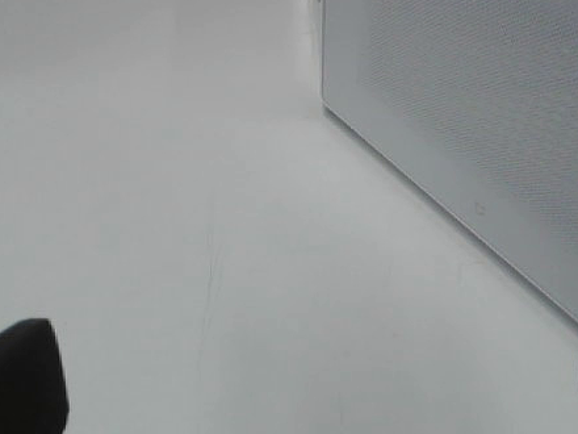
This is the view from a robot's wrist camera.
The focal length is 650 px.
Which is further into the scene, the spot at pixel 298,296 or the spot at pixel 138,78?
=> the spot at pixel 138,78
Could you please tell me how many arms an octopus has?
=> Eight arms
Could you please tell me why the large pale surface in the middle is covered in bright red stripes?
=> It has no red stripes; it's plain, with faint thin marks.
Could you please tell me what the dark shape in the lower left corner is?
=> It appears to be part of the gripper holding the camera, seen as a black, rounded shape.
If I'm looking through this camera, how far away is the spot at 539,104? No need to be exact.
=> around 14 inches
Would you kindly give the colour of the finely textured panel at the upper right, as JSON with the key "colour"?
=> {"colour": "grey"}
